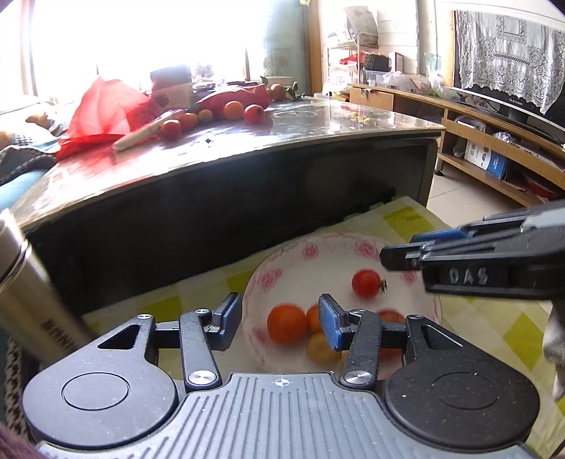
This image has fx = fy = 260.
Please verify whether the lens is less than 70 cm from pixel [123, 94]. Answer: Yep.
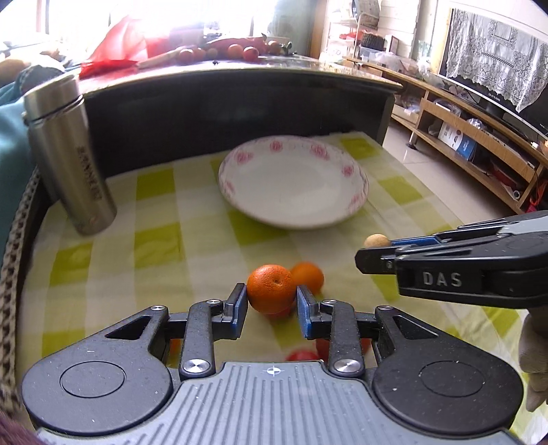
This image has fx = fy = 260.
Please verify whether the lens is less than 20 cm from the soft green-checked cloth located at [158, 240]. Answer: Nope.
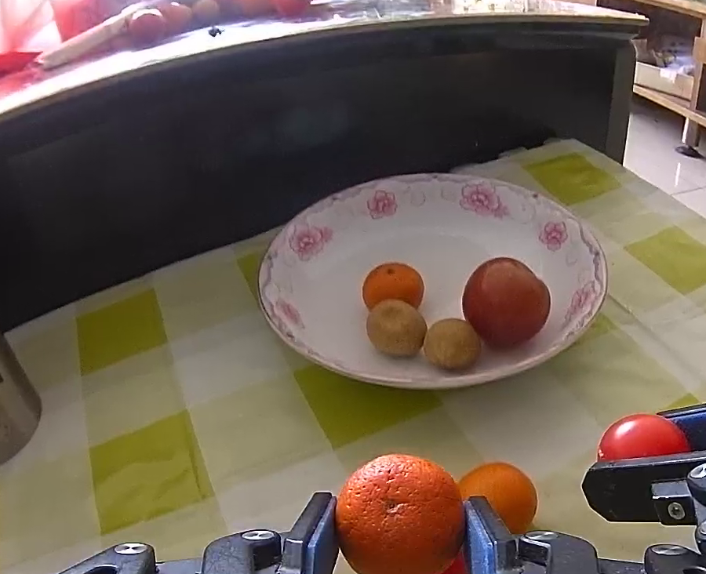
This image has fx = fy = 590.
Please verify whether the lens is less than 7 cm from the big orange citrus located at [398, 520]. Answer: Nope.
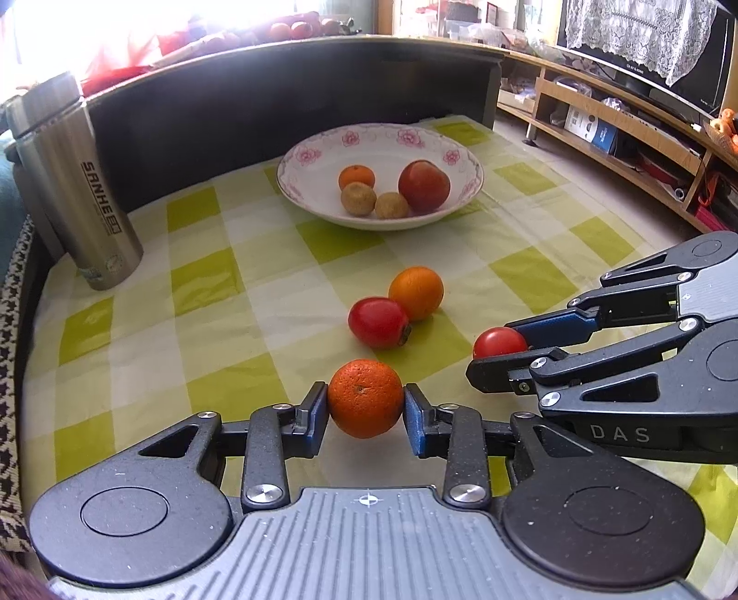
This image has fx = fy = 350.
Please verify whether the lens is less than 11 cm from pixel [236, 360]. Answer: Nope.
